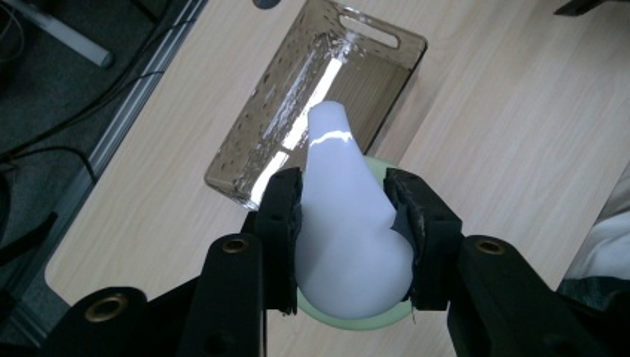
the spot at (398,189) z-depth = 0.10 m
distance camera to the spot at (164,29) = 1.24 m
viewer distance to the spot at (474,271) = 0.06 m
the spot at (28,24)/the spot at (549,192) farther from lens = the spot at (28,24)
